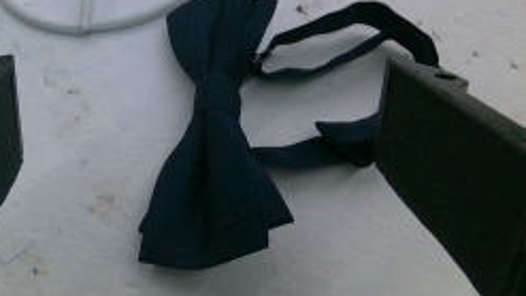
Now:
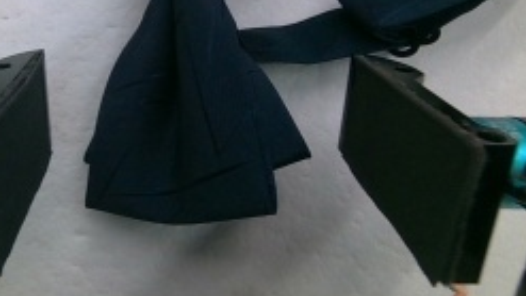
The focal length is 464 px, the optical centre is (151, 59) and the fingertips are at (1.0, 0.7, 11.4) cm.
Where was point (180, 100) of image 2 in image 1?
[208, 183]
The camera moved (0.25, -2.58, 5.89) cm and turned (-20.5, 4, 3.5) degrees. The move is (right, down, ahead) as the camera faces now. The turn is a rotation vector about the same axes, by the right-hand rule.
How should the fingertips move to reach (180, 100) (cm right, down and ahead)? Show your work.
In image 1: (208, 183)
Lens distortion: small
Corrected for the turn = (208, 183) rotated by (20.5, -4, -3.5) degrees = (176, 11)
Shift in y = 11 - 100 = -89 px
Pixels from centre = 11 - 59 = -48 px
Depth = (focal length × move down - pixels from centre × move ahead) / shift = (464 × (-2.58) - (-48) × 5.89) / (-89) = (-1197.12 - (-282.72)) / (-89) = -914.4 / (-89) = 10.3 cm
Right of the camera = (x - centre x) × depth / focal length = (180 - 151) × 10.3 / 464 = 0.6 cm
Down from the camera = (y - centre y) × depth / focal length = (100 - 59) × 10.3 / 464 = 0.9 cm
From the fingertips = (right, down, depth) - fingertips = (0.6, 0.9, 10.3) - (1.0, 0.7, 11.4) = (-0.4, 0.2, -1.1) cm
Between the fingers? yes
